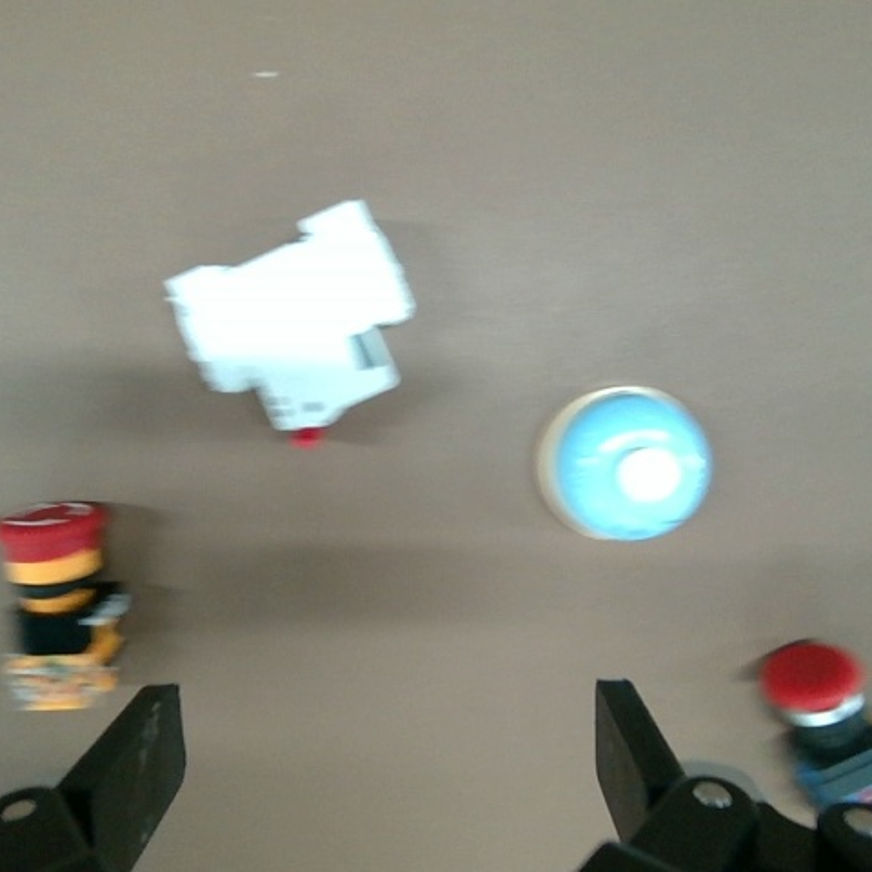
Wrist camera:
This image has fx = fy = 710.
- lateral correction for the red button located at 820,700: Right.
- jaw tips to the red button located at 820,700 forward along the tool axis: 0.110 m.
